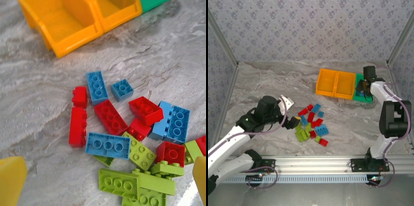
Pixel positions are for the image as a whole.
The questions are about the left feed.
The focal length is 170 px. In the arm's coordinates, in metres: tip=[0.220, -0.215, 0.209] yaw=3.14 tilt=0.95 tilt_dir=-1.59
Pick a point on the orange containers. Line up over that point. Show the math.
Orange containers: at (66, 25)
Going straight down, the gripper lands at: (107, 184)
Error right in the picture: about -0.102 m
Error up in the picture: about 0.361 m
Picture right, in the arm's axes = (cos(yaw), sin(yaw)) = (cos(3.14), sin(3.14)) = (-1.000, 0.002)
Picture up, in the arm's axes = (-sin(yaw), cos(yaw)) = (-0.002, -1.000)
Move = error right * picture right + error up * picture up = -0.102 * (-1.000, 0.002) + 0.361 * (-0.002, -1.000) = (0.101, -0.361) m
Goal = tip + move = (0.220, -0.215) + (0.101, -0.361) = (0.321, -0.576) m
Distance to move = sqrt(0.101^2 + (-0.361)^2) = 0.375 m
Lined up already (within 0.02 m)? 0.375 >= 0.02, so no
